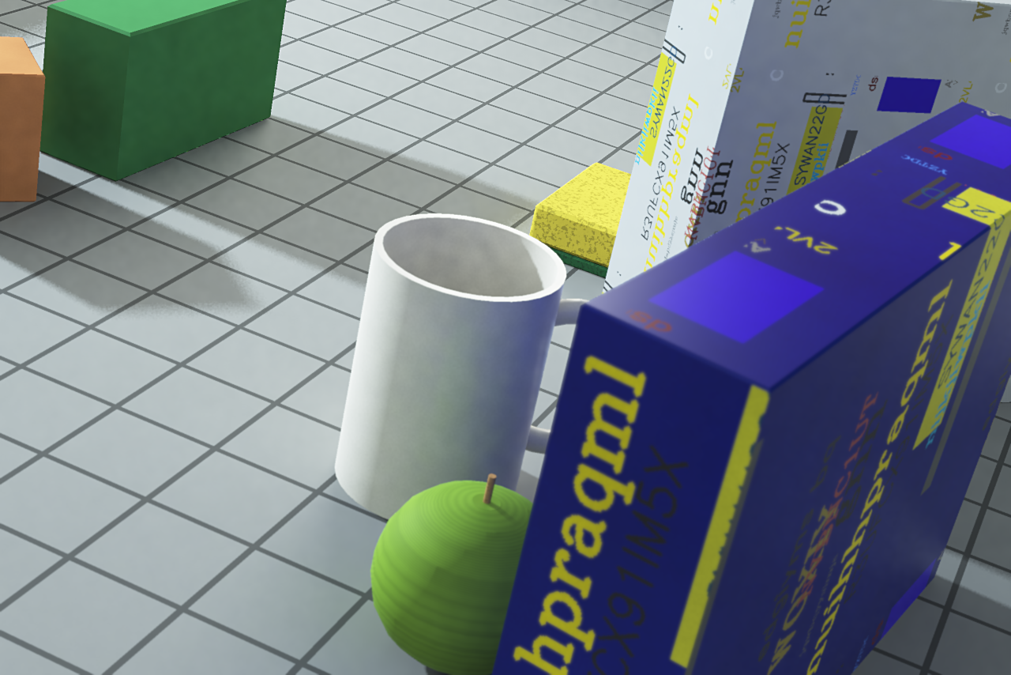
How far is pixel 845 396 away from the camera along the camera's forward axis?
44.4 cm

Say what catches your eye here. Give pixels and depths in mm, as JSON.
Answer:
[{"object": "block", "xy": [154, 77], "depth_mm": 869}]

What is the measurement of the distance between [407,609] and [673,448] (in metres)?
0.17

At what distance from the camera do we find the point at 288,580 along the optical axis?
602mm

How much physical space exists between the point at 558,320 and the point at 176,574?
17.1 cm

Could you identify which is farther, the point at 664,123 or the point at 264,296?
the point at 264,296

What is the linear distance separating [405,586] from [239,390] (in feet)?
0.64

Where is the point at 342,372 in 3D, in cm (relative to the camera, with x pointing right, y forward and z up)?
(-7.1, 74.3, -1.5)

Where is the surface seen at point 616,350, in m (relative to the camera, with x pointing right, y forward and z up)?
(0.026, 0.404, -0.003)

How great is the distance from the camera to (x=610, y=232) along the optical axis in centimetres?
87.5

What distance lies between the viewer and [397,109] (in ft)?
3.44

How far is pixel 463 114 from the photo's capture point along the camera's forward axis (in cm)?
106.6

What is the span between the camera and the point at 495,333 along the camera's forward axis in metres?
0.61

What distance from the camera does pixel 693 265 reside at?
439 millimetres

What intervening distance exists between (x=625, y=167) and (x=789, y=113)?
1.102ft

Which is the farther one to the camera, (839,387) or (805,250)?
(805,250)

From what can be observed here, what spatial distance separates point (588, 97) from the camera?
1142mm

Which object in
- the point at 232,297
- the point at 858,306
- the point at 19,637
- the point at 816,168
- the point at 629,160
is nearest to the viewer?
the point at 858,306
